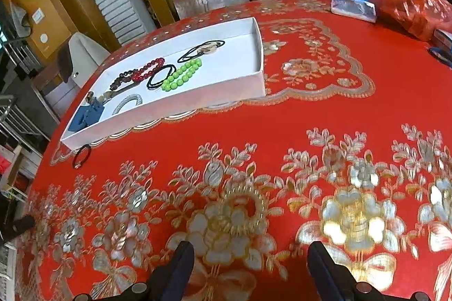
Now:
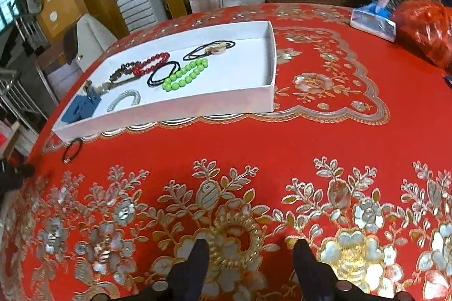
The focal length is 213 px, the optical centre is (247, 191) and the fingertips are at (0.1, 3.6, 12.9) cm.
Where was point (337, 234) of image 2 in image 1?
[335, 193]
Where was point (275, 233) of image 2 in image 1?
[278, 198]
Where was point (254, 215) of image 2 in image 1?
[257, 185]
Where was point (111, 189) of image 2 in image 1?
[123, 183]
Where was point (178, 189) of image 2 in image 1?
[186, 172]
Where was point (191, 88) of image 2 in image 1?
[188, 85]
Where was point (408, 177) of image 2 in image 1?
[397, 138]
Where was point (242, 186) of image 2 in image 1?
[243, 161]
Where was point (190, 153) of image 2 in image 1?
[193, 140]
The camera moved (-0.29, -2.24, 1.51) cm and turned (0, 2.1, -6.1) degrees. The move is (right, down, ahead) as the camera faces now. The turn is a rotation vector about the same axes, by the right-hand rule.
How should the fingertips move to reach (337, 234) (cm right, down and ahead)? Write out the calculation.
Same point in image 1: (335, 193)
Lens distortion: too large to triangulate
Estimated depth: about 14.2 cm
Right of the camera: about 6.5 cm
Down from the camera: about 3.1 cm
Offset = (right, down, depth) - fingertips = (6.5, 3.1, 14.2) - (0.1, 3.6, 12.9) = (6.4, -0.5, 1.3) cm
Between the fingers? no
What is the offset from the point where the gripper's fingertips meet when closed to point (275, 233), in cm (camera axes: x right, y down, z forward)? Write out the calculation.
Same point in image 1: (278, 198)
Lens distortion: small
Without the rotation = (278, 198) rotated by (0, -2.1, 6.1) degrees = (269, 201)
Shift in y = 201 - 233 = -32 px
Pixels from centre = 201 - 191 = 10 px
Depth = (focal length * move down - pixels from centre * move ahead) / shift = (213 * (-2.24) - 10 * 1.51) / (-32) = (-477.12 - 15.1) / (-32) = -492.22 / (-32) = 15.4 cm
Right of the camera = (x - centre x) * depth / focal length = (275 - 247) * 15.4 / 213 = 2.0 cm
Down from the camera = (y - centre y) * depth / focal length = (233 - 191) * 15.4 / 213 = 3.0 cm
Offset = (right, down, depth) - fingertips = (2.0, 3.0, 15.4) - (0.1, 3.6, 12.9) = (1.9, -0.6, 2.5) cm
Between the fingers? no
